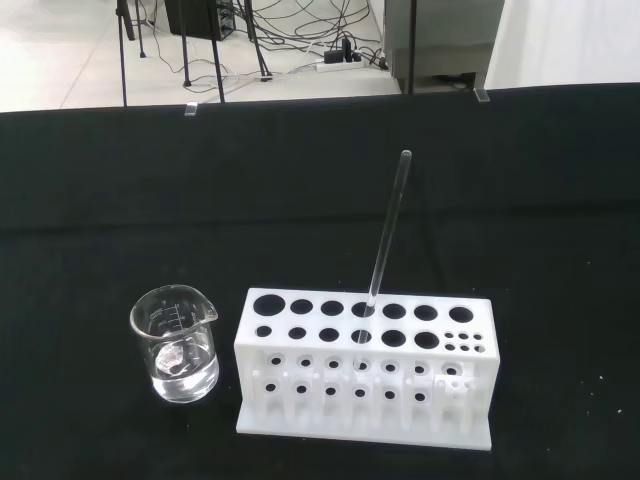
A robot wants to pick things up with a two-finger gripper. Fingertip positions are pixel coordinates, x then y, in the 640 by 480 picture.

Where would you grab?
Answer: [[127, 344], [224, 316]]

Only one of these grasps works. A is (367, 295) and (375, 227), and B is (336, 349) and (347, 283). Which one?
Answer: A

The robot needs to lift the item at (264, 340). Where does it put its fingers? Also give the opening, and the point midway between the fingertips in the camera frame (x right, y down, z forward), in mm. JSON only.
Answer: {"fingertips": [[378, 177], [406, 204]], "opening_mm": 41, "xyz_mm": [54, -40, 477]}

